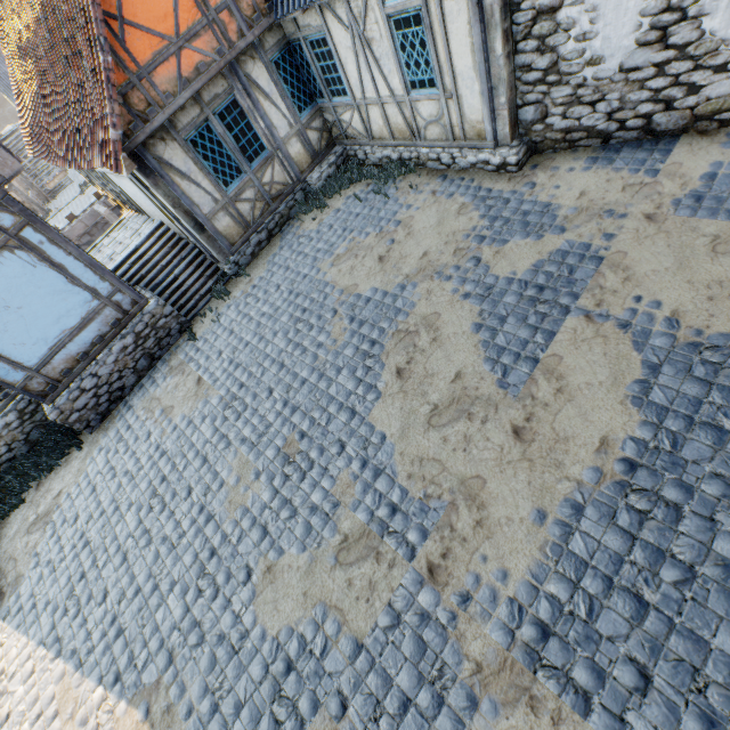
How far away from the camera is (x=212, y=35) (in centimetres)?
684

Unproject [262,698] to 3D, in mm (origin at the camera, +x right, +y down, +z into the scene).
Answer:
(-1213, 3963, 4336)

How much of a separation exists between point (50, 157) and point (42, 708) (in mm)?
11531

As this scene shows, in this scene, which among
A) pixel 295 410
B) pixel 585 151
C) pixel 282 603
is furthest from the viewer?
pixel 585 151

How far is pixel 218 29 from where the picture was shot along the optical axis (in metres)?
6.86

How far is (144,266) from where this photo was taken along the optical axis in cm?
931

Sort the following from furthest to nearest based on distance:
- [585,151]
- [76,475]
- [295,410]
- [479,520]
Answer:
[76,475]
[585,151]
[295,410]
[479,520]

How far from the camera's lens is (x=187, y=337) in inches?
350

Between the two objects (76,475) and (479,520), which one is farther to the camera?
(76,475)

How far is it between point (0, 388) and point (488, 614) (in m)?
10.9

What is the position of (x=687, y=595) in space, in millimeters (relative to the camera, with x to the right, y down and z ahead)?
(3000, 2151, 3398)

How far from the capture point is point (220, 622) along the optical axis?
5.00 metres

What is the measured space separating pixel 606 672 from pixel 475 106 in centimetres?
843

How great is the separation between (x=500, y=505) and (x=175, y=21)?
9351mm

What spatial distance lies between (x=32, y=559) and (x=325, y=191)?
33.6 feet

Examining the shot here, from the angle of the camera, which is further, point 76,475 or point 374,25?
point 76,475

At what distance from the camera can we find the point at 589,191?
6.30 metres

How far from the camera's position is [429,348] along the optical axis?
19.5 feet

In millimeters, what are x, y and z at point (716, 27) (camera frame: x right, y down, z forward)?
(4805, -4603, 4984)

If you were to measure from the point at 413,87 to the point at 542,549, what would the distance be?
832cm

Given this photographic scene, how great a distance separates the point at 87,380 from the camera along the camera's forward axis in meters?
7.93

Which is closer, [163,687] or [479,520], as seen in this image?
[479,520]

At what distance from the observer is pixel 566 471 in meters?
4.29
